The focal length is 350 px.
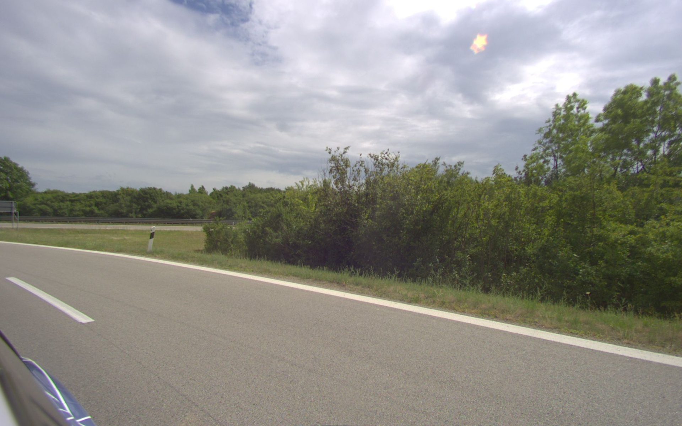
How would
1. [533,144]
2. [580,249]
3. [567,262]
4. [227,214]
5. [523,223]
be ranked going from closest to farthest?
[567,262] < [580,249] < [523,223] < [533,144] < [227,214]

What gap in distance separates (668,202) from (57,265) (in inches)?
759

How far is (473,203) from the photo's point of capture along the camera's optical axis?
11774 millimetres

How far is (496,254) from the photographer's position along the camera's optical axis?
37.7 ft

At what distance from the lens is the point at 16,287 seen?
7616 mm

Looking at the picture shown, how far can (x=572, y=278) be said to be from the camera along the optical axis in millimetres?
10044

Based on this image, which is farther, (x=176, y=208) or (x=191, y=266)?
(x=176, y=208)

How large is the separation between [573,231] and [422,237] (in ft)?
14.1

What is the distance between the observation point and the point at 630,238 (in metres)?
8.20

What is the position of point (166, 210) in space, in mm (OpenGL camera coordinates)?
(-31895, 217, -66769)

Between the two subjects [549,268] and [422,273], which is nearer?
[549,268]

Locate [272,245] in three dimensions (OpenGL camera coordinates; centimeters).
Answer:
(-272, -138, -1519)

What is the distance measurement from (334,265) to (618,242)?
8.83 metres

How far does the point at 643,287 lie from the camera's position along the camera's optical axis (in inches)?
327

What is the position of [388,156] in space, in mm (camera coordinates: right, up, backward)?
(2118, 2159, -14240)

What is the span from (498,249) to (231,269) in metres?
9.05

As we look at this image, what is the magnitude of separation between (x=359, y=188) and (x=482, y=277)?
536 cm

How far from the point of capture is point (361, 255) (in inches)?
535

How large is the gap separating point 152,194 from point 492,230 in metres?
71.5

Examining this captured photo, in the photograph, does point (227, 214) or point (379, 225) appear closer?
point (379, 225)

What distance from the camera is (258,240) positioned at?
19.7 metres

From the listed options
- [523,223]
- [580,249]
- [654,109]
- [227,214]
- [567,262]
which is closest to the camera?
[567,262]

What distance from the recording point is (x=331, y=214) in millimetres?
13721
